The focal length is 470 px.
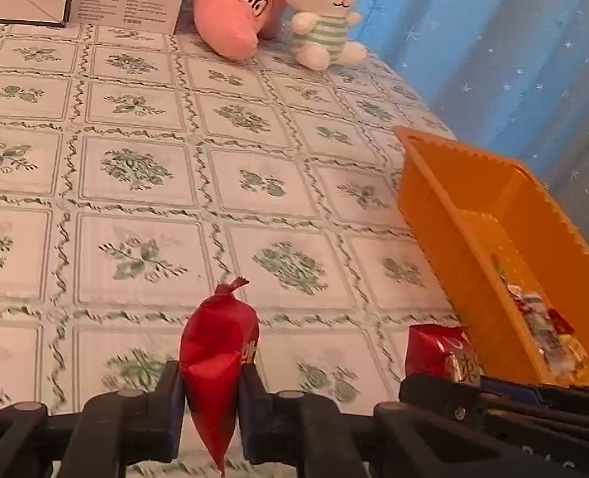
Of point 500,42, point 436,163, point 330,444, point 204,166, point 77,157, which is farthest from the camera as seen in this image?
point 500,42

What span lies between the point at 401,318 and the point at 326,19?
41.3 centimetres

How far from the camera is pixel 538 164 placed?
1.128 meters

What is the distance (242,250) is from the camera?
0.322 metres

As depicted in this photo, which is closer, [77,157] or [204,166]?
[77,157]

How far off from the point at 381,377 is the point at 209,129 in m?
0.253

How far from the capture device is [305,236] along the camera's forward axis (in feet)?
1.178

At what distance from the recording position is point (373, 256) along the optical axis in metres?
0.376

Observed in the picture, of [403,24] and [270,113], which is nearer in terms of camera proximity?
[270,113]

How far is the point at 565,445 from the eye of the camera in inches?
4.29

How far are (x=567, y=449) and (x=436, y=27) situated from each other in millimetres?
926

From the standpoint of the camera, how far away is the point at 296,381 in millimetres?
266

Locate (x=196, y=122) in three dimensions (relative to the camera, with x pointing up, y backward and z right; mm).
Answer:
(104, -403, -85)

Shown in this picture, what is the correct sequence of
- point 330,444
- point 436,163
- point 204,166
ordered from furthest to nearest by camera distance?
point 436,163 → point 204,166 → point 330,444

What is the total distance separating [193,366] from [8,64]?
15.75 inches

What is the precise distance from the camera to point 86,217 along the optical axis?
0.287m

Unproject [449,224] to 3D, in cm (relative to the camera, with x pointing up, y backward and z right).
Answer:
(1.2, -35.8, 12.2)

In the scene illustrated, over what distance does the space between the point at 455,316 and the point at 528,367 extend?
96 millimetres

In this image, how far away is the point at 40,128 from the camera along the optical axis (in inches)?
12.86

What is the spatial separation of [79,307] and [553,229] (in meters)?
0.463

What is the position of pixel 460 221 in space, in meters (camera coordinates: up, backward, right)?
(0.014, -0.341, 0.126)

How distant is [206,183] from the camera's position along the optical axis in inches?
14.14

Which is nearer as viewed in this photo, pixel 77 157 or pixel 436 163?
pixel 77 157
